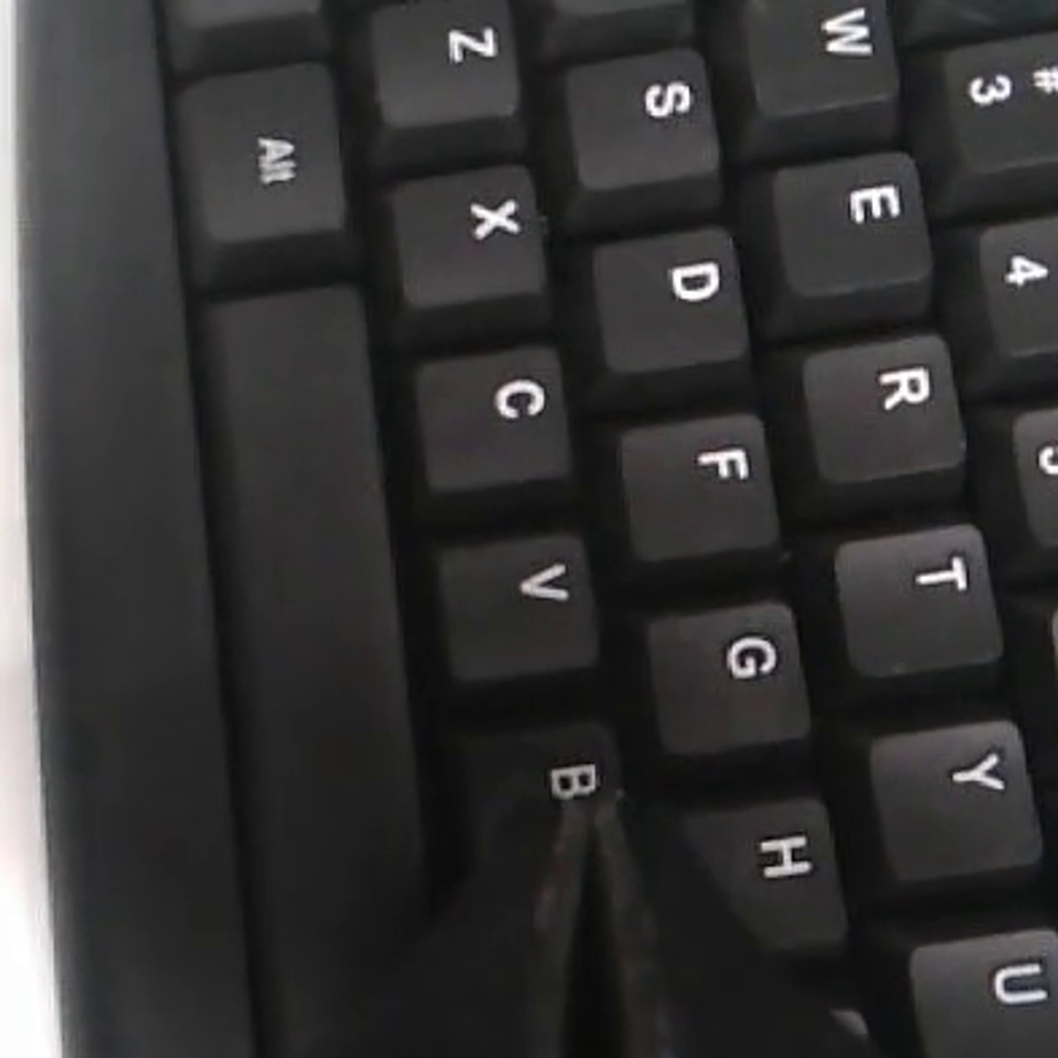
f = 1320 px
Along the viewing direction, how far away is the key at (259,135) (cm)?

13.4 cm.

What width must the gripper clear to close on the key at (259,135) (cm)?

1.6 cm.

